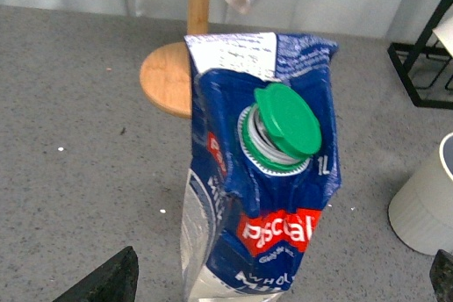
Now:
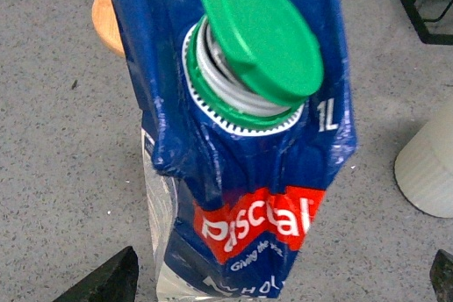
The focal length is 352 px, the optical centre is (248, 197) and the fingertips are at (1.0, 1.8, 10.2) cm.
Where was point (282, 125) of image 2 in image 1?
[296, 170]
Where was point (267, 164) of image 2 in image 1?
[285, 194]
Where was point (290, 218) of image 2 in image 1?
[299, 229]
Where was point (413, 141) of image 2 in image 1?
[403, 189]
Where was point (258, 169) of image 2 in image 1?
[280, 197]
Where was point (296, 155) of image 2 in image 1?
[304, 189]
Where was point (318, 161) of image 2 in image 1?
[317, 193]
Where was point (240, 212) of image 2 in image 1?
[267, 223]
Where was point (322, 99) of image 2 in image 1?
[321, 155]
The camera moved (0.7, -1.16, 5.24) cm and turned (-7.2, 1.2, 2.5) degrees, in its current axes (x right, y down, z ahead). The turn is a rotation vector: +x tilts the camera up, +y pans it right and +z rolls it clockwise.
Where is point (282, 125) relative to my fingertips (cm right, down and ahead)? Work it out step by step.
In image 1: (296, 170)
Lens distortion: small
With the camera's turn undone = (296, 170) rotated by (7.2, -1.2, -2.5) degrees = (287, 123)
Parallax in x = 287 - 282 = 5 px, too small to triangulate
Depth by eye ~ 8.4 cm
Right of the camera = (x - centre x) * depth / focal length = (282 - 248) * 8.4 / 352 = 0.8 cm
Down from the camera = (y - centre y) * depth / focal length = (125 - 197) * 8.4 / 352 = -1.7 cm
From the fingertips = (right, down, depth) - fingertips = (0.8, -1.7, 8.4) - (1.0, 1.8, 10.2) = (-0.2, -3.5, -1.8) cm
Between the fingers? no
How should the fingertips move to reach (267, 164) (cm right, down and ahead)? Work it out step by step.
In image 1: (285, 194)
Lens distortion: small
With the camera's turn undone = (285, 194) rotated by (7.2, -1.2, -2.5) degrees = (277, 148)
Parallax in y = 148 - 164 = -16 px
Pixels from centre = 148 - 197 = -49 px
Depth = (focal length * move down - pixels from centre * move ahead) / parallax = (352 * (-1.16) - (-49) * 5.24) / (-16) = (-408.32 - (-256.76)) / (-16) = -151.56 / (-16) = 9.5 cm
Right of the camera = (x - centre x) * depth / focal length = (267 - 248) * 9.5 / 352 = 0.5 cm
Down from the camera = (y - centre y) * depth / focal length = (164 - 197) * 9.5 / 352 = -0.9 cm
From the fingertips = (right, down, depth) - fingertips = (0.5, -0.9, 9.5) - (1.0, 1.8, 10.2) = (-0.5, -2.7, -0.7) cm
Between the fingers? no
